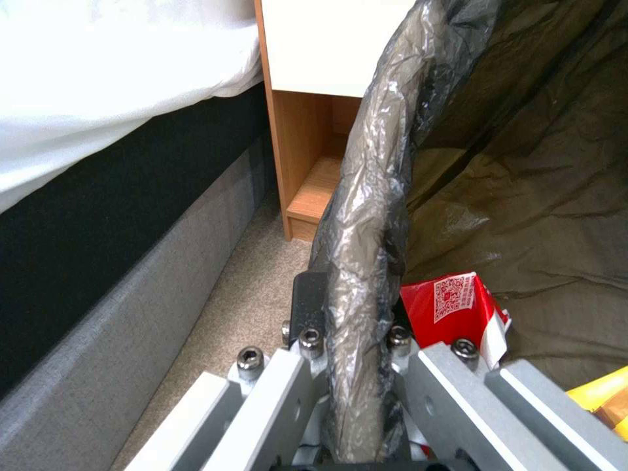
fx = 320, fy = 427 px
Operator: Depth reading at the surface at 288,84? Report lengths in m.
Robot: 0.546 m
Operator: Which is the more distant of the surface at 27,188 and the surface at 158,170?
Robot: the surface at 158,170
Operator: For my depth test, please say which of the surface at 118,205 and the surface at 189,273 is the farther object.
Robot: the surface at 189,273
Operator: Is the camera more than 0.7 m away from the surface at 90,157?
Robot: nope
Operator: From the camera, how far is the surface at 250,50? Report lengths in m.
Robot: 0.511 m
